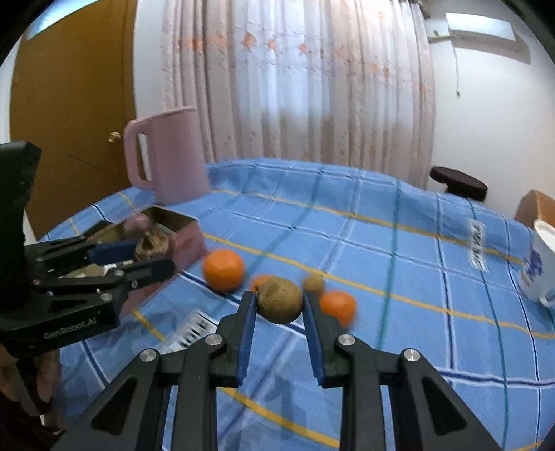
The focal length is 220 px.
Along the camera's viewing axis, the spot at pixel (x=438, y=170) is 1.534 m out.
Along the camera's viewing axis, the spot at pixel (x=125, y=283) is 0.110 m out.
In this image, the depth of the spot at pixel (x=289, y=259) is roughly 0.269 m.
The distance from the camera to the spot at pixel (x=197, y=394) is 0.045 m.
